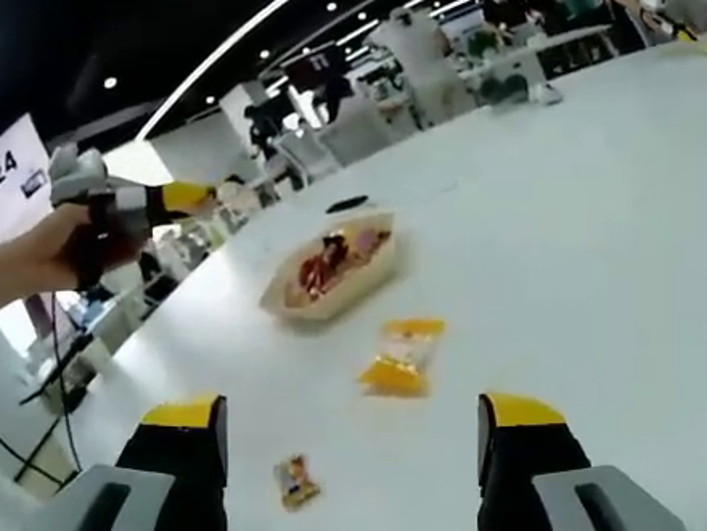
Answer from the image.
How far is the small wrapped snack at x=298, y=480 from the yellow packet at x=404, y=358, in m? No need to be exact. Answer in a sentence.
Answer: The distance of the small wrapped snack at x=298, y=480 from the yellow packet at x=404, y=358 is about 0.12 m.
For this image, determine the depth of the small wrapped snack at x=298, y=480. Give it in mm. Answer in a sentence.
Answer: From the viewpoint of this photo, the small wrapped snack at x=298, y=480 is 197 mm away.
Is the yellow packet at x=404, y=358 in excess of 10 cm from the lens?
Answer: yes
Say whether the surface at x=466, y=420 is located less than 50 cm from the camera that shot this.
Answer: yes
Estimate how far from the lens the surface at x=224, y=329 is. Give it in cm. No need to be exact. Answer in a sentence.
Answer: The camera sees the surface at x=224, y=329 at a depth of 51 cm.
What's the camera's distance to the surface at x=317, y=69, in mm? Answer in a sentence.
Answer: From the viewpoint of this photo, the surface at x=317, y=69 is 2684 mm away.
